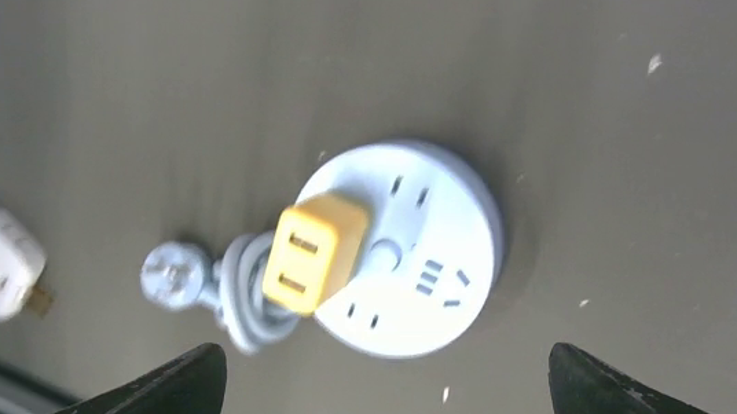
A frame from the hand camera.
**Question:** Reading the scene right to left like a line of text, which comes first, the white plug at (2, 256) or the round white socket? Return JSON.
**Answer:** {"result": "the round white socket"}

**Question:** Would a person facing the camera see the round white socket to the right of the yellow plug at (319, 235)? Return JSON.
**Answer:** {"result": "no"}

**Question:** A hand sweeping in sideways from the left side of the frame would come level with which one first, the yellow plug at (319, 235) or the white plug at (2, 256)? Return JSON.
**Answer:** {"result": "the white plug"}

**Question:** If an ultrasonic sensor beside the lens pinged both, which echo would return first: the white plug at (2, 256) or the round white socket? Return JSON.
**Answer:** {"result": "the round white socket"}

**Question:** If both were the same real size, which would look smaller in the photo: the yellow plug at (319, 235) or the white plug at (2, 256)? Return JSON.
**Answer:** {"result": "the white plug"}

